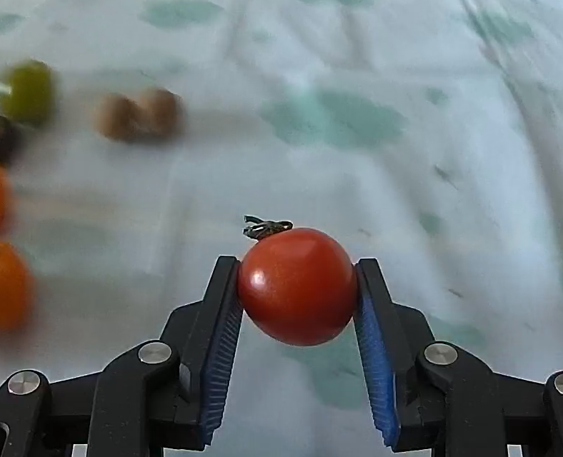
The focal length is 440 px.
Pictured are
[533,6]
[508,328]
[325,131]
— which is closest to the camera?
[508,328]

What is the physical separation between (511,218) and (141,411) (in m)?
0.17

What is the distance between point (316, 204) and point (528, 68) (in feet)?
0.57

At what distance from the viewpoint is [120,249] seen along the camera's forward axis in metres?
0.17

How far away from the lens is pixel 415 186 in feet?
0.62

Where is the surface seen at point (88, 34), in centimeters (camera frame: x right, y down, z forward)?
(-13.9, -13.2, 26.8)

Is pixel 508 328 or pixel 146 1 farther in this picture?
pixel 146 1

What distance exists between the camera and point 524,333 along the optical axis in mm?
148

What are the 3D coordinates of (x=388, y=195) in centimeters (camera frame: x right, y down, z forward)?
(4.6, -1.4, 18.6)

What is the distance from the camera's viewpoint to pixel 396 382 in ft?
0.25

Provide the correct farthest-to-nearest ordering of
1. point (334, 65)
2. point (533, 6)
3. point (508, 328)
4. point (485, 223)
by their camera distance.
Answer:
point (533, 6), point (334, 65), point (485, 223), point (508, 328)

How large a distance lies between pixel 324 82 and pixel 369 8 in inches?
3.63

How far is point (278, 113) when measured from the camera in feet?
0.71

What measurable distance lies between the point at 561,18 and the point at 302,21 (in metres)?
0.21

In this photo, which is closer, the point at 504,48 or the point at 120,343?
the point at 120,343

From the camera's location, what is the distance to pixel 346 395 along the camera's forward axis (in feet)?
0.47

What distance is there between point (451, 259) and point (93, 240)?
149mm

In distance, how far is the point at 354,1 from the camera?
0.912 ft

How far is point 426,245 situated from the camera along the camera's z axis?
17.2 cm

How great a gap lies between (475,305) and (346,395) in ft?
0.20

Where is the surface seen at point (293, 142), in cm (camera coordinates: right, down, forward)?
(0.6, -4.1, 20.5)

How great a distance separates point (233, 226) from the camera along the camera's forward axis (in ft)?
0.59

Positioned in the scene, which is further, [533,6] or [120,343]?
[533,6]
